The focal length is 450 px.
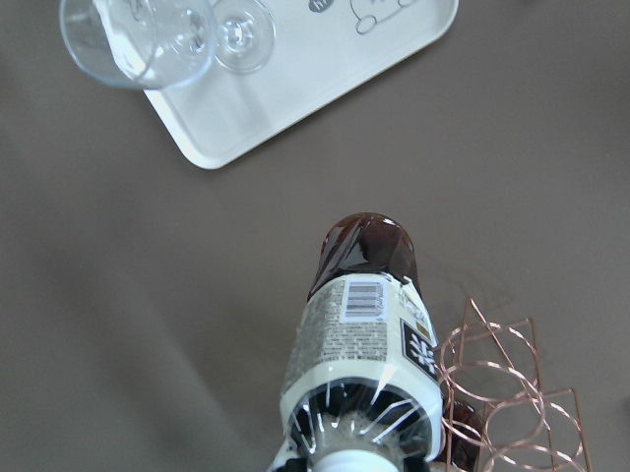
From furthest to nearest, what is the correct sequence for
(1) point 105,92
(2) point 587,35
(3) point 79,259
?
(3) point 79,259 > (1) point 105,92 > (2) point 587,35

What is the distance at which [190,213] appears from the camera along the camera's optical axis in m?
0.530

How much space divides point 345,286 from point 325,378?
6.0 cm

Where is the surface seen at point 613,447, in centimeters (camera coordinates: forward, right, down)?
(50.5, 33.2, 23.9)

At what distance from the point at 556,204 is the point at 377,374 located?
34.1 cm

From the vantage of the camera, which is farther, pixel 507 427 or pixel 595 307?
pixel 507 427

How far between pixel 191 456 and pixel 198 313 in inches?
10.34

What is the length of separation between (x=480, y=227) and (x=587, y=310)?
136 mm

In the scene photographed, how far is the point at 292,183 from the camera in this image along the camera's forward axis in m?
0.484

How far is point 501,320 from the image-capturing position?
1.582 feet

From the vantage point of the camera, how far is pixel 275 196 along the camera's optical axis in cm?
49.5

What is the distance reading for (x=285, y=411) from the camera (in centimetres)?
17.0

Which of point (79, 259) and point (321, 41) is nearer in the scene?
point (321, 41)

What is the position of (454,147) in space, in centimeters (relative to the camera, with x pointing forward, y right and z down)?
(43.0, 13.0, -8.2)

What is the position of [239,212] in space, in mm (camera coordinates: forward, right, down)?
(513, -86, -24)

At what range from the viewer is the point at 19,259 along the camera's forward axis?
62.8 centimetres

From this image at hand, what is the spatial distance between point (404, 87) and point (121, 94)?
30.4 cm

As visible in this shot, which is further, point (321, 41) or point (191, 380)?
point (191, 380)

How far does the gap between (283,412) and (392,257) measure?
0.370 ft

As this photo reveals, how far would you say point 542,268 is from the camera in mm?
451

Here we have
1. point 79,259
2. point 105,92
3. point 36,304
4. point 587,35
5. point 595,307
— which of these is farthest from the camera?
point 36,304

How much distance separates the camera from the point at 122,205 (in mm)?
550

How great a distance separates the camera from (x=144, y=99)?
1.614ft
